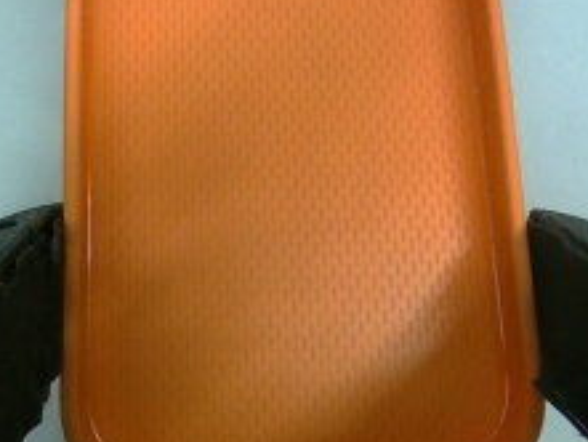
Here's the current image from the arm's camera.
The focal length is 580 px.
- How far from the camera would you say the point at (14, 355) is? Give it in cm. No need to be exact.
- 7 centimeters
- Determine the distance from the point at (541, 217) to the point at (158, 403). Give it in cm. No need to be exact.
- 6 centimeters
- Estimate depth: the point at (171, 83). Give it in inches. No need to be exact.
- 4 inches
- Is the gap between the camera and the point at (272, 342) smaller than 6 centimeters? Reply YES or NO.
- NO
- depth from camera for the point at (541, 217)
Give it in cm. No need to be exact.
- 9 centimeters
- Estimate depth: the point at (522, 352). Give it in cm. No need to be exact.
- 9 centimeters
